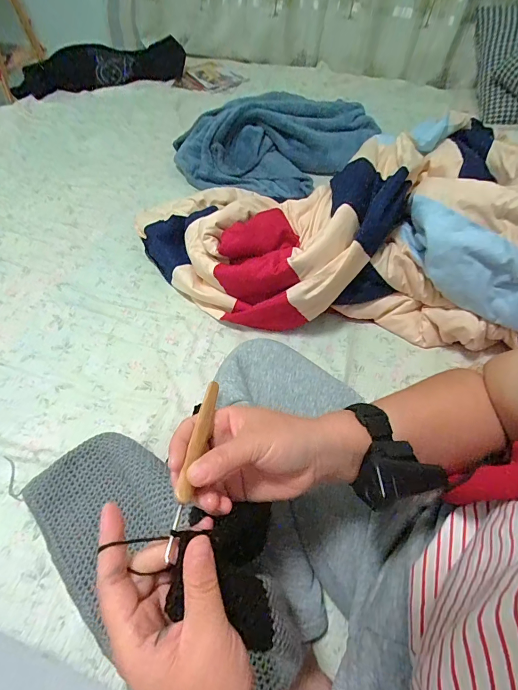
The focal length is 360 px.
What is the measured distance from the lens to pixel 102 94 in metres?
1.275

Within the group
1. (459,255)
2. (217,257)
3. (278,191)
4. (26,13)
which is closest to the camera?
(459,255)

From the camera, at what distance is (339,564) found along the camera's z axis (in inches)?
16.08

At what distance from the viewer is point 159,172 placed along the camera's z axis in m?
0.959

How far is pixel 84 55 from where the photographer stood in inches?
49.82

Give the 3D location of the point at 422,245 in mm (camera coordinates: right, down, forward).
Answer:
(266, -162, 592)

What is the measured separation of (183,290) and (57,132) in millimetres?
783

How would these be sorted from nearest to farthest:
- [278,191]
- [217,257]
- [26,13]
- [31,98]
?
[217,257]
[278,191]
[31,98]
[26,13]

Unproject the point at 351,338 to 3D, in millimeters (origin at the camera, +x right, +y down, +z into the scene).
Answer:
(172, -13, 680)

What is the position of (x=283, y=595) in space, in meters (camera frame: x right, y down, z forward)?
(0.028, 0.285, 0.414)

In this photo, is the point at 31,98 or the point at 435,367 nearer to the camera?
the point at 435,367

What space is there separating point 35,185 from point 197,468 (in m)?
0.992

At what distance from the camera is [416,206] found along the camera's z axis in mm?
580

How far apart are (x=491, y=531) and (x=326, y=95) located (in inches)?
65.77

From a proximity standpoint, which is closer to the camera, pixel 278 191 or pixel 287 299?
pixel 287 299

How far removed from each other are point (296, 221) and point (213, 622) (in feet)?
1.934

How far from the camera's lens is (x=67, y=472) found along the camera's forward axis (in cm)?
49.9

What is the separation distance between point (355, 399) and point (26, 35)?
2.177 metres

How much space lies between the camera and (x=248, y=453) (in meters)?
0.261

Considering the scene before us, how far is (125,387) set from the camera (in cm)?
60.2

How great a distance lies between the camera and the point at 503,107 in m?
1.012

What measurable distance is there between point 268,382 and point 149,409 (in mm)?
228
